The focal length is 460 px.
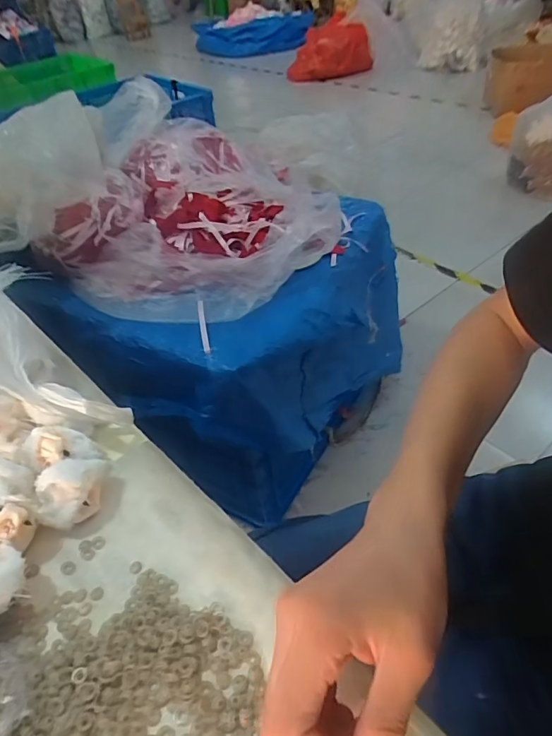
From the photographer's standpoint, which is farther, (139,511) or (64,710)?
(139,511)

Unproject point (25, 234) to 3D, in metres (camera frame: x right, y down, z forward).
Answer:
(-0.427, -0.229, 0.793)

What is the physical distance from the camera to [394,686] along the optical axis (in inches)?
8.28

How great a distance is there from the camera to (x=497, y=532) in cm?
45.3

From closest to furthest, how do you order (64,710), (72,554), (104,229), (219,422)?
(64,710), (72,554), (219,422), (104,229)

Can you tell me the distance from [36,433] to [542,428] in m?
1.245

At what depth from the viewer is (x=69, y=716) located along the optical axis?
0.272 metres

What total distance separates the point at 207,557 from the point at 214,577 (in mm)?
16

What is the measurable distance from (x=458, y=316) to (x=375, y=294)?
69.4cm

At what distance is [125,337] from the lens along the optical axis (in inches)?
32.68

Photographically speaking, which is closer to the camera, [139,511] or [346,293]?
[139,511]

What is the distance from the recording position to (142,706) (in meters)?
0.274

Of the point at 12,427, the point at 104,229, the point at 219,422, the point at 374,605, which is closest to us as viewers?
the point at 374,605

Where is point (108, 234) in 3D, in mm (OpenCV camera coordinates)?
(-326, -259, 902)

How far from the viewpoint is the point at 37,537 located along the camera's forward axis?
36.1 centimetres

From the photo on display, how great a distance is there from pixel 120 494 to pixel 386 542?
0.232 m

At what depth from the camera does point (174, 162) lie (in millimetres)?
1013

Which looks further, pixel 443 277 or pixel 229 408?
pixel 443 277

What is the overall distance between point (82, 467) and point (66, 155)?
2.136ft

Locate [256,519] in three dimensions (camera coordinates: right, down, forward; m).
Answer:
(-0.045, 0.353, 1.082)

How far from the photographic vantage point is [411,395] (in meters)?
1.373

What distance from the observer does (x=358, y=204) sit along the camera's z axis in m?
1.091

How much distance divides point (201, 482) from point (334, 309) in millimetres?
478
